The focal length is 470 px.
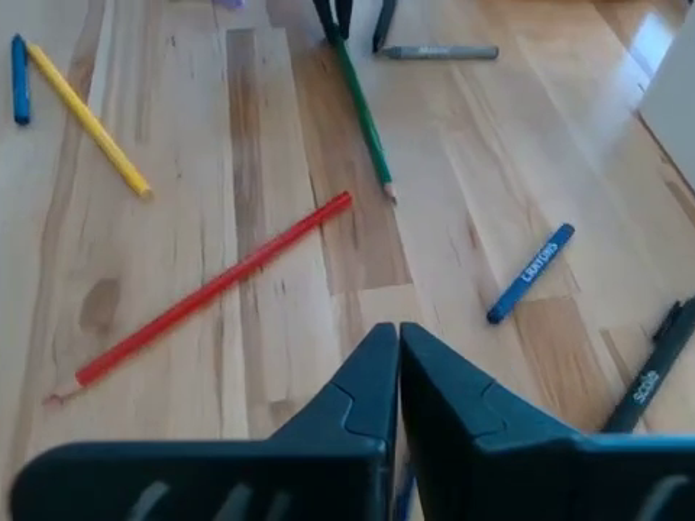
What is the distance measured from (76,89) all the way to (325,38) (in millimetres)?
173

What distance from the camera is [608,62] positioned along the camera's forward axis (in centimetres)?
35.4

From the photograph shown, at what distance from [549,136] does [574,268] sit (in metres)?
0.102

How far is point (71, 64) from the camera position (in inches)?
12.44

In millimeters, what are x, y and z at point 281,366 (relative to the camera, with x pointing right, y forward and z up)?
(-30, 214, -48)

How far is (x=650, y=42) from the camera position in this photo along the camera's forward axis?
1.220 ft

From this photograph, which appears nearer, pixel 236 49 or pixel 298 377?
pixel 298 377

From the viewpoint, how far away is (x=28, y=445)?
0.190 meters

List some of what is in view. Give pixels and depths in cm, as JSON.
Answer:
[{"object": "red pencil", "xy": [212, 291], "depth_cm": 22.9}, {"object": "black pen", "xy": [656, 363], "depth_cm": 21.6}, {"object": "yellow pencil", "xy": [90, 119], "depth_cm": 28.3}, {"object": "blue crayon", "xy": [530, 271], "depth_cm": 24.0}]

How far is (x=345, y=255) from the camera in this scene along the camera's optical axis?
0.248 meters

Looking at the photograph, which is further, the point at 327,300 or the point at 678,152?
the point at 678,152

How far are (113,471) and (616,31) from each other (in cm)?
46.4

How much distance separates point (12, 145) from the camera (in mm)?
275

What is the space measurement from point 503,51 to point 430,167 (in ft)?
0.460

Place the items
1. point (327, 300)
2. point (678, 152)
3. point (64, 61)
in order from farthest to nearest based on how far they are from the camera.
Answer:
1. point (64, 61)
2. point (678, 152)
3. point (327, 300)

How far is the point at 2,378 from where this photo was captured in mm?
204

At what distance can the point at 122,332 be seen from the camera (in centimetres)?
21.8

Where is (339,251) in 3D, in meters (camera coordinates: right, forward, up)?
(-0.004, 0.249, 0.005)
